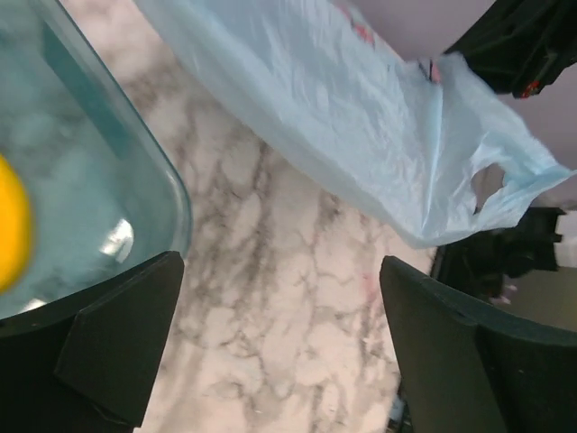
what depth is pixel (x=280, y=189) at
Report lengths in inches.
Its depth is about 17.9 inches.
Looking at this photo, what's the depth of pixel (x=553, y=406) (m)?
Its depth is about 0.053 meters.
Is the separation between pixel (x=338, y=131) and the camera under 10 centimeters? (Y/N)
N
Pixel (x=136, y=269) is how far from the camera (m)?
0.120 meters, roughly.
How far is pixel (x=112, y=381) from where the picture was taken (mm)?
Maybe 94 millimeters.
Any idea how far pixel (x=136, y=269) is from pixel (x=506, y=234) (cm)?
It's about 55.0 centimeters.
